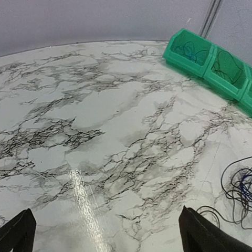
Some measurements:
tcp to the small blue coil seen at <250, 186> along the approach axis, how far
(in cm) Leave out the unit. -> 12.2
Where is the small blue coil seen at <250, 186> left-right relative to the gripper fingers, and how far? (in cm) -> right: 27.9
